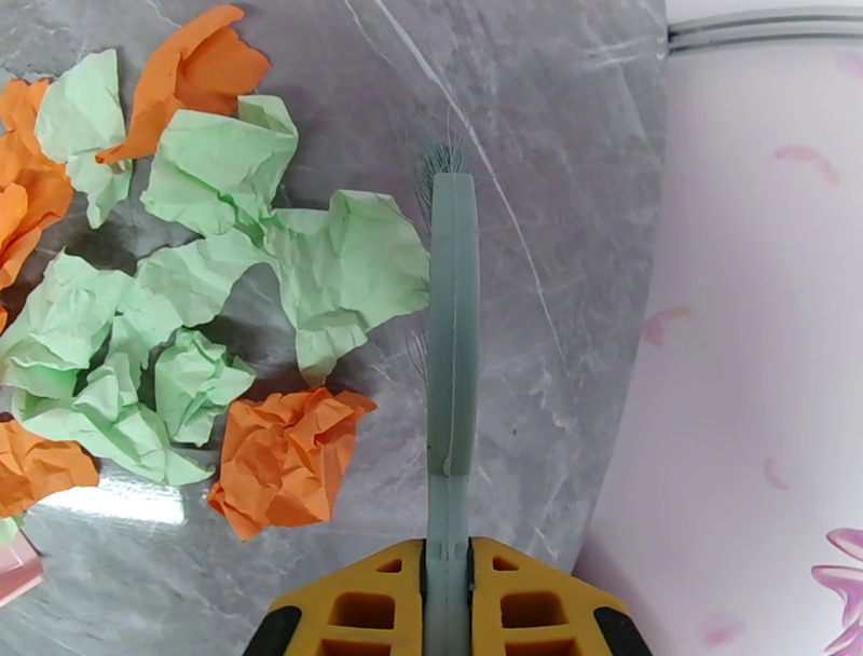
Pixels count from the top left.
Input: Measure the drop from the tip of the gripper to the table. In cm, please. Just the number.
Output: 14.3
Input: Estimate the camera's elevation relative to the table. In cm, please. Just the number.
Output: 20.8
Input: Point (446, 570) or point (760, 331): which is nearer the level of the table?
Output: point (760, 331)
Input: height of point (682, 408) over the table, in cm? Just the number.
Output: 2.8
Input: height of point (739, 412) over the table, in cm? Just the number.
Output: 9.1
